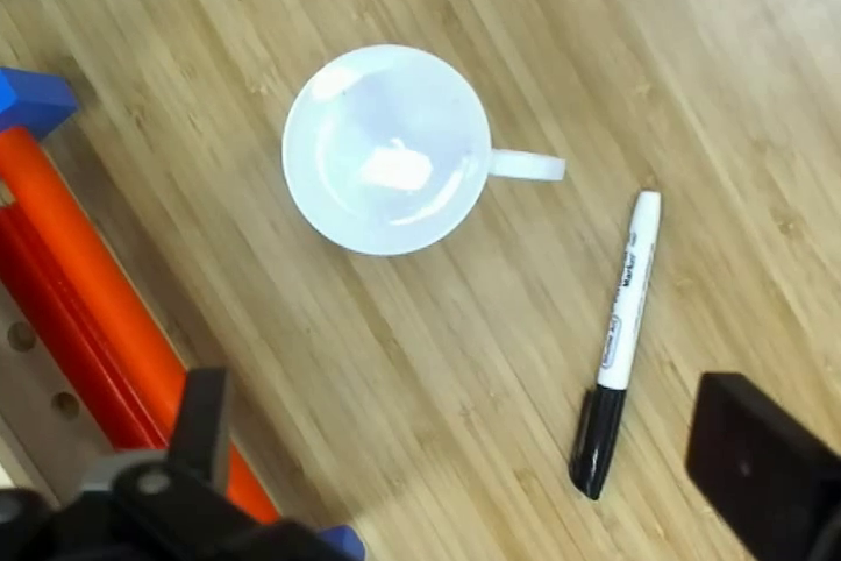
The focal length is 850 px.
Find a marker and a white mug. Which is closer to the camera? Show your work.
Marker: at (629, 309), depth ≈ 36.7 cm
White mug: at (377, 153), depth ≈ 30.3 cm
Depths: 30.3 < 36.7
Closer: white mug
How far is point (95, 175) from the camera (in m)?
0.397
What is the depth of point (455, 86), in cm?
29.0
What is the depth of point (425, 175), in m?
0.301
